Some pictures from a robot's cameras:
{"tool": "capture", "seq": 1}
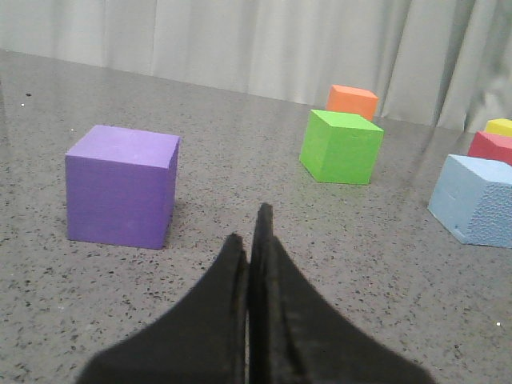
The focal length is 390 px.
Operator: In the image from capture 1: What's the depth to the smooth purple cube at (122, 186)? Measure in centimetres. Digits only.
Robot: 24.0
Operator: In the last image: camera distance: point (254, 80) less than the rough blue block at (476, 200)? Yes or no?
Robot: No.
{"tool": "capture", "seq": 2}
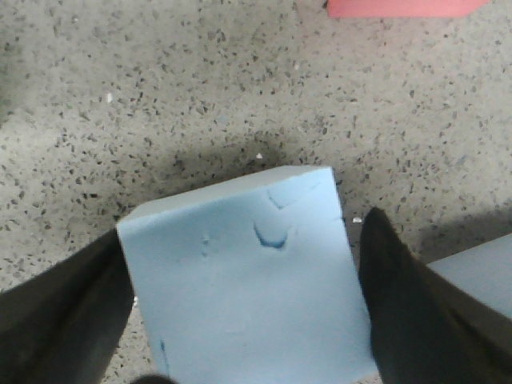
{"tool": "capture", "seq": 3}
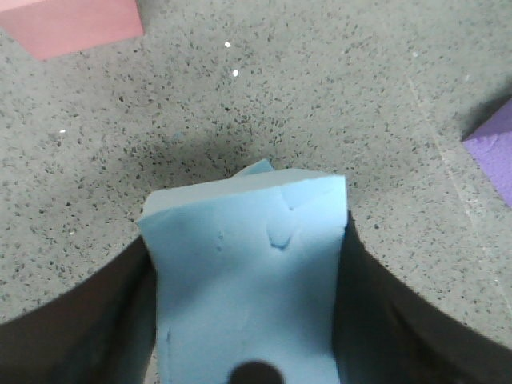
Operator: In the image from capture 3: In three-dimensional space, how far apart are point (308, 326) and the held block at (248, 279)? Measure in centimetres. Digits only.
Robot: 2.2
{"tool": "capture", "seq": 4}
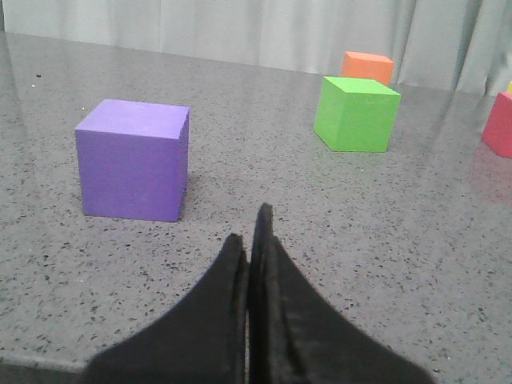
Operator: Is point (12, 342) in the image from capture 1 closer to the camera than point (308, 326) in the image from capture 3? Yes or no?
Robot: No.
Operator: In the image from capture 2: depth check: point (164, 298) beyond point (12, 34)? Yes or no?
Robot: No.
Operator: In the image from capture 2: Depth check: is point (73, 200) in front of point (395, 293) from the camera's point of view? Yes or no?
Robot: No.
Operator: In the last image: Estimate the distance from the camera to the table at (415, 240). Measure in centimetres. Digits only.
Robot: 27.3
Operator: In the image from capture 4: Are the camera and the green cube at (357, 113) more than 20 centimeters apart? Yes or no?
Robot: Yes.
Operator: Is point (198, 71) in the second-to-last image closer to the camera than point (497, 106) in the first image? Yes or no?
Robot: Yes.
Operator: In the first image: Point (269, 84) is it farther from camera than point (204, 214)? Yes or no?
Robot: Yes.
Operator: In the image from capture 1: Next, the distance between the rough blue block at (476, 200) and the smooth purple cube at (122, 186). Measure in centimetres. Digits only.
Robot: 28.0
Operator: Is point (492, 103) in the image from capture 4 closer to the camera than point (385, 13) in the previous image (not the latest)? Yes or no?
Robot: No.
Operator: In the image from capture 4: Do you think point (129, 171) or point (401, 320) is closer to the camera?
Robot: point (401, 320)
